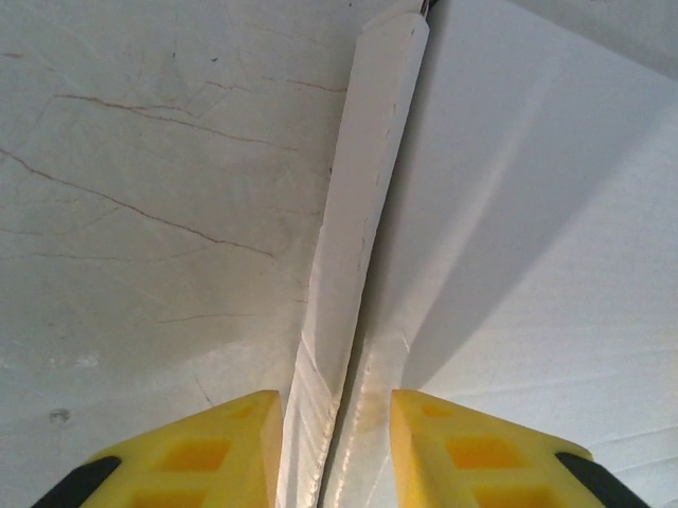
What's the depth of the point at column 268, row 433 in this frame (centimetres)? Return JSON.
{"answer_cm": 7.8}
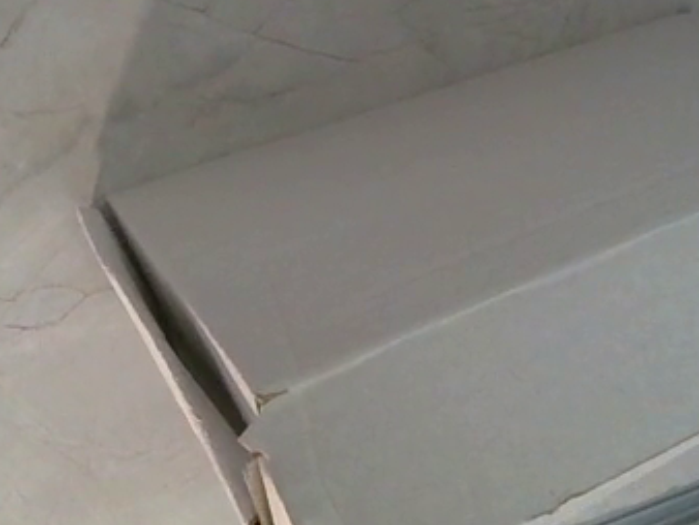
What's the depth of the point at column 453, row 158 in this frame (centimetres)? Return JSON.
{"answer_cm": 16.9}
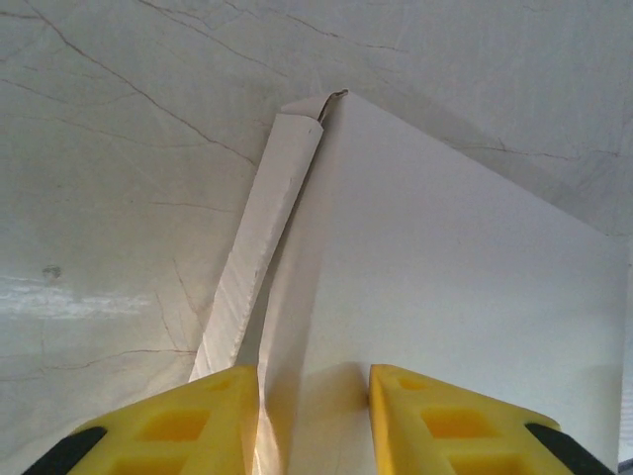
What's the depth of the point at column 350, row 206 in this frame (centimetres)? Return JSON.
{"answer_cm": 9.5}
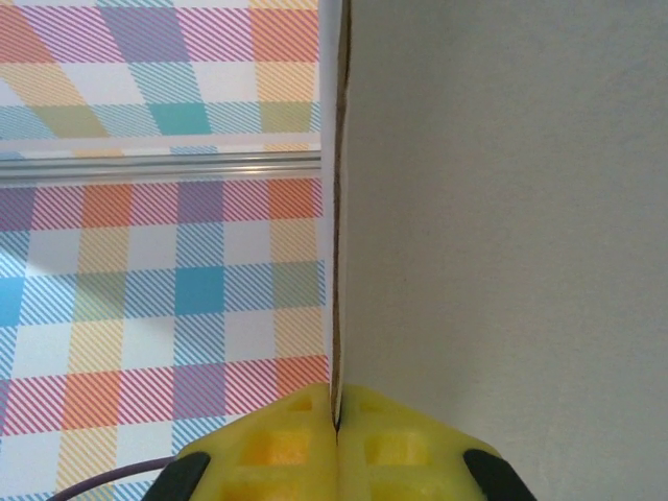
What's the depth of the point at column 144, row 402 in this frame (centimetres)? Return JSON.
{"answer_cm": 68.2}
